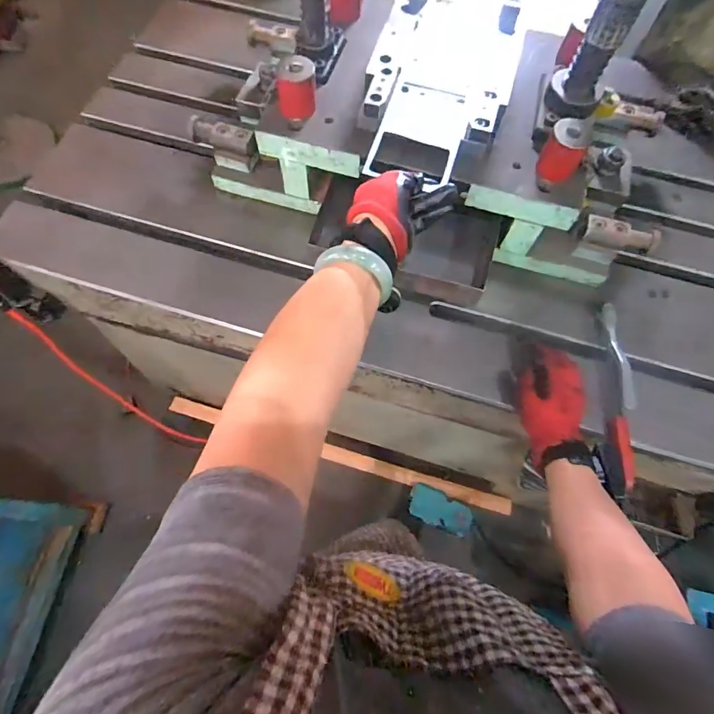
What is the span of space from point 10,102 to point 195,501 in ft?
6.383

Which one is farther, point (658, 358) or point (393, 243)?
point (658, 358)

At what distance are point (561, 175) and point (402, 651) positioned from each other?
53.6 cm

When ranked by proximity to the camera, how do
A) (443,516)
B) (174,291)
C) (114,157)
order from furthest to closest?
(443,516) > (114,157) > (174,291)

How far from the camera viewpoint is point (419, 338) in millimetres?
656

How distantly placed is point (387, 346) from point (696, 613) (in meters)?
0.706

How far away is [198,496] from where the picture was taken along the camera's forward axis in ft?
0.809

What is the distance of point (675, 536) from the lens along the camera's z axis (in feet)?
2.534

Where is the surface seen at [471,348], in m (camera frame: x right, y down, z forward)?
(0.169, -0.012, 0.648)

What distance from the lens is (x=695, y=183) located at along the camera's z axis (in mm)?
821

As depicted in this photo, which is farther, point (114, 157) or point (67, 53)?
point (67, 53)

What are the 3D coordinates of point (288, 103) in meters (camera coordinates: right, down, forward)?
(-0.090, -0.334, 0.576)

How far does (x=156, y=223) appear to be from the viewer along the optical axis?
0.701 m

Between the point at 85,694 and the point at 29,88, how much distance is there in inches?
82.14

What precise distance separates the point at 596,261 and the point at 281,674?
2.133 ft

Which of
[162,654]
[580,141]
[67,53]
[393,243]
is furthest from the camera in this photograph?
[67,53]

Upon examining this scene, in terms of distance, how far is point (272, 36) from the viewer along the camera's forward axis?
0.732m

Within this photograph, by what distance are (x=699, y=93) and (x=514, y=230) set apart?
0.516m

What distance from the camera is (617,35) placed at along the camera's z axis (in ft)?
1.637

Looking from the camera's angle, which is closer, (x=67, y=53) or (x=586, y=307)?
(x=586, y=307)

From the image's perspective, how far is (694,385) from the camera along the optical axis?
0.637 m

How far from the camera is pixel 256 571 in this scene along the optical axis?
0.711 feet

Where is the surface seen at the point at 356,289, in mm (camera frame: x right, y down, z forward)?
(0, -59, 381)
